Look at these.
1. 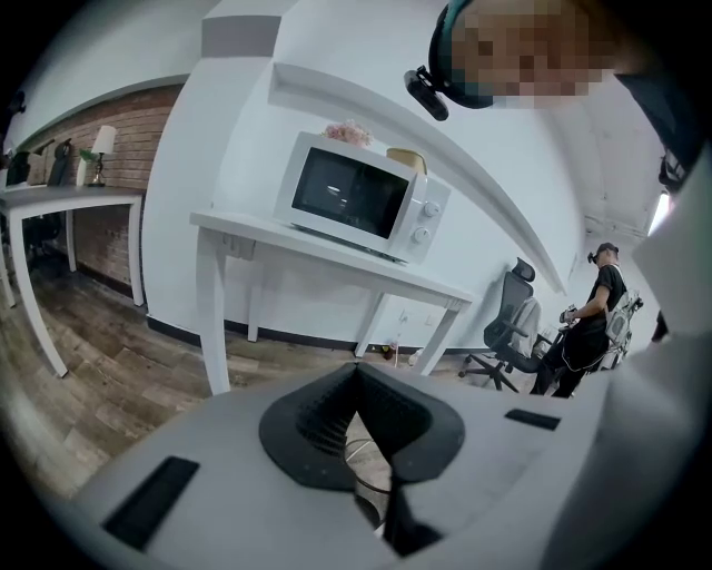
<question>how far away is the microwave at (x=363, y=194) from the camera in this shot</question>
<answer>Along the camera's viewing axis, the microwave at (x=363, y=194) is 396 mm out.</answer>
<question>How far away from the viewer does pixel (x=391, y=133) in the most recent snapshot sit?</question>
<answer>In camera coordinates, pixel (x=391, y=133) in the most recent snapshot has a depth of 743 mm.</answer>
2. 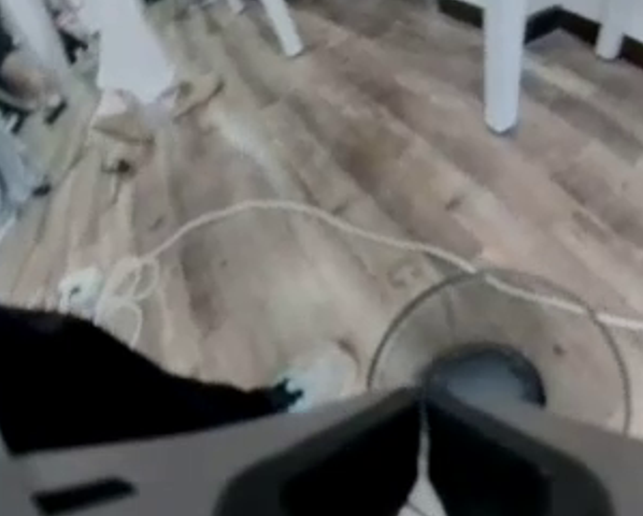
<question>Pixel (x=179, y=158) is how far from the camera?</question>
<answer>The distance from the camera to pixel (x=179, y=158) is 1158 mm.</answer>
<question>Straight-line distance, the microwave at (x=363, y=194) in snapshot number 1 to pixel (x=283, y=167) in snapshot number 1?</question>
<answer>The real-world distance between the microwave at (x=363, y=194) in snapshot number 1 and pixel (x=283, y=167) in snapshot number 1 is approximately 595 mm.</answer>
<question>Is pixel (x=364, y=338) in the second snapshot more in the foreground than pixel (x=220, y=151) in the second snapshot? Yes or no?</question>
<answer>Yes.</answer>
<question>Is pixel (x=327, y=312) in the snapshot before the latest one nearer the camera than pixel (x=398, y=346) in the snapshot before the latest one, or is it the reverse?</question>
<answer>Between pixel (x=327, y=312) in the snapshot before the latest one and pixel (x=398, y=346) in the snapshot before the latest one, the one more in the foreground is pixel (x=327, y=312) in the snapshot before the latest one.</answer>
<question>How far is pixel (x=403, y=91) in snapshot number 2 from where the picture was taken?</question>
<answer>Pixel (x=403, y=91) in snapshot number 2 lies at roughly 856 mm from the camera.</answer>
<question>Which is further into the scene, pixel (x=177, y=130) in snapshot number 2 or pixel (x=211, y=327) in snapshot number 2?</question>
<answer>As for pixel (x=177, y=130) in snapshot number 2 and pixel (x=211, y=327) in snapshot number 2, the farther away is pixel (x=177, y=130) in snapshot number 2.</answer>
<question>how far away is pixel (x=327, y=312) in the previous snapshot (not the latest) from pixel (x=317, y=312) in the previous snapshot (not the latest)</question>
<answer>Pixel (x=317, y=312) in the previous snapshot (not the latest) and pixel (x=327, y=312) in the previous snapshot (not the latest) are 63 mm apart.</answer>
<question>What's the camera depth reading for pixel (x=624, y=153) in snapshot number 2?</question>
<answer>The distance between the lens and pixel (x=624, y=153) in snapshot number 2 is 491 mm.</answer>
